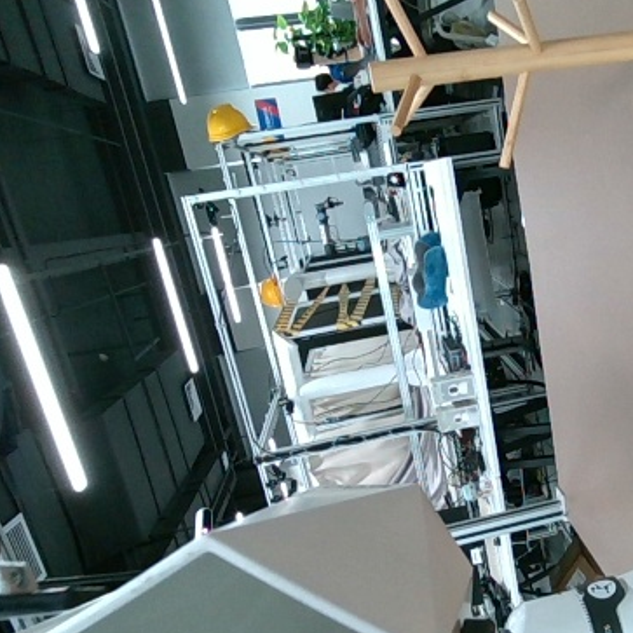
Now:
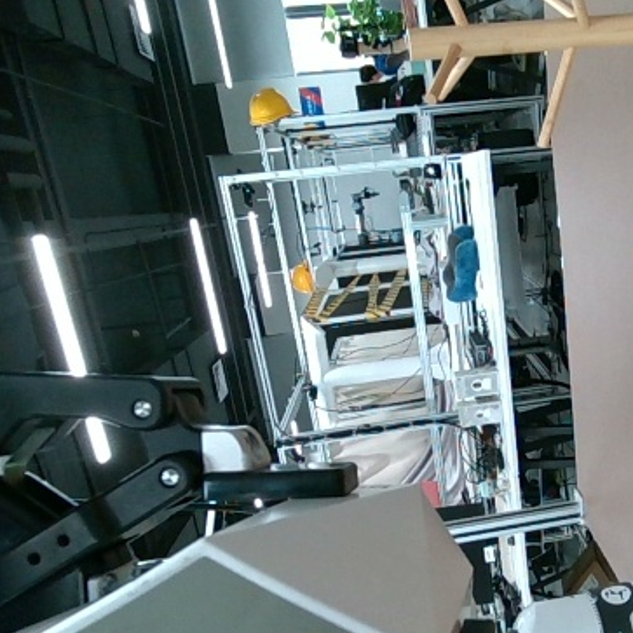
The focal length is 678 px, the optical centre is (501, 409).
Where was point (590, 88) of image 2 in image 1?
[546, 99]
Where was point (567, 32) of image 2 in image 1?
[521, 57]
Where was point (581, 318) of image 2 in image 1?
[552, 321]
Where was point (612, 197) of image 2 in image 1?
[575, 204]
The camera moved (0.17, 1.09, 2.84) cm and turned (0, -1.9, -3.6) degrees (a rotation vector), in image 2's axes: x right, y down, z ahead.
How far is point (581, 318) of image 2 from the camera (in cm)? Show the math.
Same point in image 1: (552, 321)
Lens distortion: small
With the camera's turn undone = (552, 321) rotated by (0, 1.9, 3.6) degrees = (580, 325)
Parallax in y = 325 - 318 = 7 px, too small to triangulate
Depth ≈ 134.0 cm
